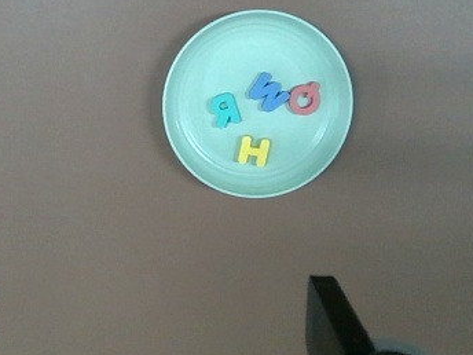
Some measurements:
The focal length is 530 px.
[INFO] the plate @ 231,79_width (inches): 7.9
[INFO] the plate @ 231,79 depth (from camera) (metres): 0.574
